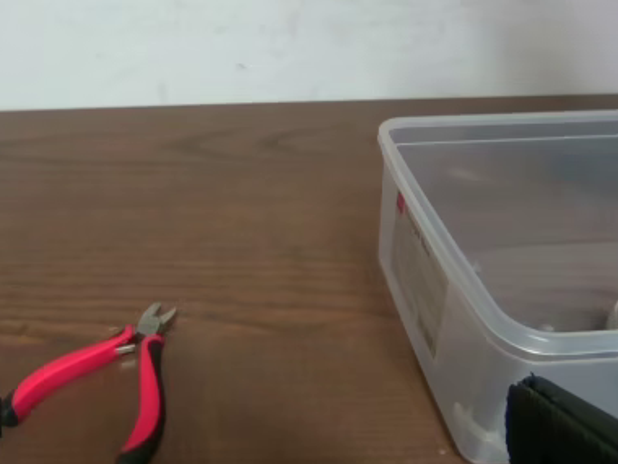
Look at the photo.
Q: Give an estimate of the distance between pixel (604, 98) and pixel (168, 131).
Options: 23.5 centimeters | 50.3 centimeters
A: 50.3 centimeters
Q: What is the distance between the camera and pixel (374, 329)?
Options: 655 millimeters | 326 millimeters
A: 326 millimeters
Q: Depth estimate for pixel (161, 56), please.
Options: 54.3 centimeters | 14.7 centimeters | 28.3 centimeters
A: 54.3 centimeters
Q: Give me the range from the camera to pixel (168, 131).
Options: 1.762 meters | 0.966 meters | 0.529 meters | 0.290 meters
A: 0.529 meters
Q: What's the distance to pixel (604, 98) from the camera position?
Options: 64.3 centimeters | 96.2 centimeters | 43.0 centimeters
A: 64.3 centimeters
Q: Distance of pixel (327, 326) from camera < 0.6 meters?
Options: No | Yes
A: Yes
